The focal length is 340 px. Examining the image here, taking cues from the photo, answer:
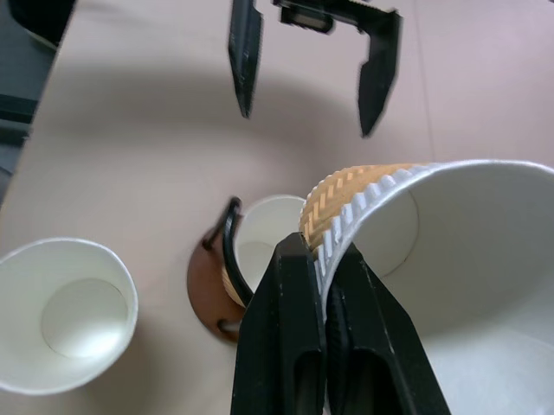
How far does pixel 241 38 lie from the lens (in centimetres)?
18.2

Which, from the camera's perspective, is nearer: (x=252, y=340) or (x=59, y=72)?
(x=252, y=340)

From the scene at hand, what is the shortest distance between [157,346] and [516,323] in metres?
0.226

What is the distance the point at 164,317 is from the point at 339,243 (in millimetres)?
222

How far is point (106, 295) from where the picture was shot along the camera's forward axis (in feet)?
0.795

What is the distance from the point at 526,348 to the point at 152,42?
0.363m

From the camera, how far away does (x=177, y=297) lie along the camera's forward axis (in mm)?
262

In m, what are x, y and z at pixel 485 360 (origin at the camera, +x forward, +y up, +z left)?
(0.096, -0.044, -0.060)

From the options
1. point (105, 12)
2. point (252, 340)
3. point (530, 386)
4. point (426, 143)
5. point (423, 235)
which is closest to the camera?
point (252, 340)

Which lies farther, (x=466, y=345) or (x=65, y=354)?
(x=65, y=354)

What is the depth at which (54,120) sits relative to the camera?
0.275 metres

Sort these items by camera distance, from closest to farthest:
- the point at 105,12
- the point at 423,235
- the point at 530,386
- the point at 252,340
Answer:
the point at 252,340 → the point at 530,386 → the point at 423,235 → the point at 105,12

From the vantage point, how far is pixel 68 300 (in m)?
0.234

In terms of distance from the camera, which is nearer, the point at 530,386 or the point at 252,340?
the point at 252,340

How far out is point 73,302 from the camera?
235 millimetres

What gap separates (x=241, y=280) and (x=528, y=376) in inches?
4.38

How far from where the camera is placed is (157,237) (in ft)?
0.884

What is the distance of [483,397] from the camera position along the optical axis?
91 mm

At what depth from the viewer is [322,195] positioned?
0.092m

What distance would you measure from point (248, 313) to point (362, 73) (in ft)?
0.621

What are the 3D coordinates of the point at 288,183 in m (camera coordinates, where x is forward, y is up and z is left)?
(0.328, 0.023, -0.015)

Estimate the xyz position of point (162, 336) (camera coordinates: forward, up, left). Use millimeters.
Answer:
(250, -95, 81)

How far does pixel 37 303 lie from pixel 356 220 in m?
0.231
